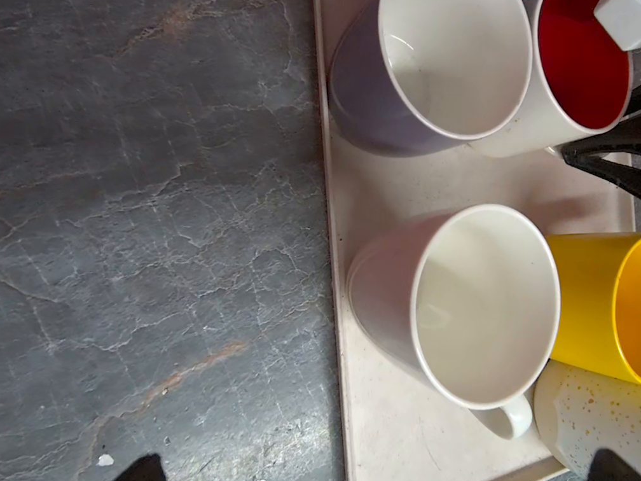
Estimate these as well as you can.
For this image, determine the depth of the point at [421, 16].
Roughly 24 cm.

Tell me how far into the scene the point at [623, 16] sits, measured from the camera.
Roughly 18 cm.

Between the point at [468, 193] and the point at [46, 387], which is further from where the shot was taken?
The point at [468, 193].

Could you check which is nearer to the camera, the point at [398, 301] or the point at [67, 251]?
The point at [398, 301].

